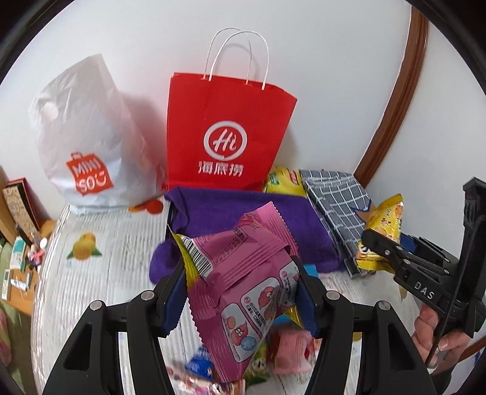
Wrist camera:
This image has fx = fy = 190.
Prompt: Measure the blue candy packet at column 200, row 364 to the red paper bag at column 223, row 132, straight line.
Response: 0.373 m

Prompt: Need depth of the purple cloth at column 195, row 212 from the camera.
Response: 0.394 m

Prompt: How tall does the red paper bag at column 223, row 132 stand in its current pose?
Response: 0.265 m

